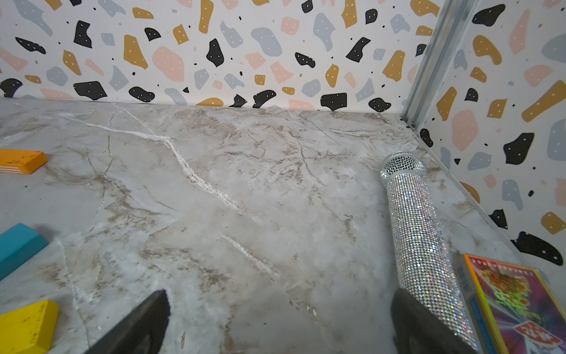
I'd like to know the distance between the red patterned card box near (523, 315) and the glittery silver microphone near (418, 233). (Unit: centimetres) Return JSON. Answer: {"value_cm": 8.1}
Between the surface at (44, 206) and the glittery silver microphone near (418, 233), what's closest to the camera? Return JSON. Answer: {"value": "glittery silver microphone near (418, 233)"}
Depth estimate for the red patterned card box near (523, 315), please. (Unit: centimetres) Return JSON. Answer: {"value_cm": 16.9}
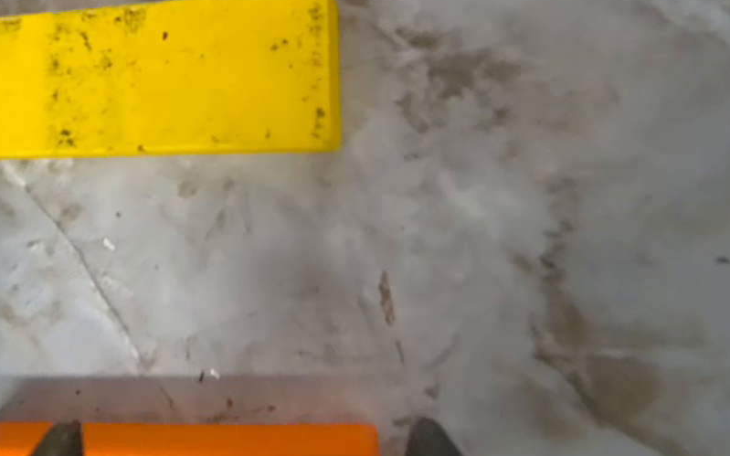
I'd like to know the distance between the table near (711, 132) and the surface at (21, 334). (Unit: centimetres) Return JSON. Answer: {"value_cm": 14.6}
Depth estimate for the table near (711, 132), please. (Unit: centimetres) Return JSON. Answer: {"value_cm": 12.4}
